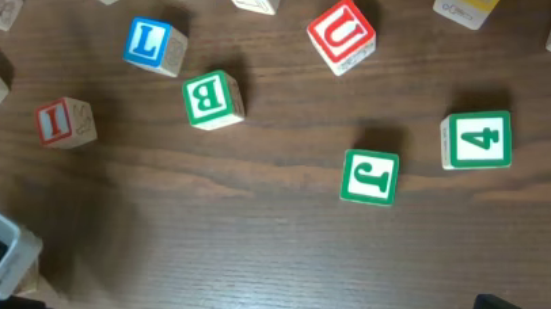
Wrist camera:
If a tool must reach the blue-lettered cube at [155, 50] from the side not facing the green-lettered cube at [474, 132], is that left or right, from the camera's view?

left

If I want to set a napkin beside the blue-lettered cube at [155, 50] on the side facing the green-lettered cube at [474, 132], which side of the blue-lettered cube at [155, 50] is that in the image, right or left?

right

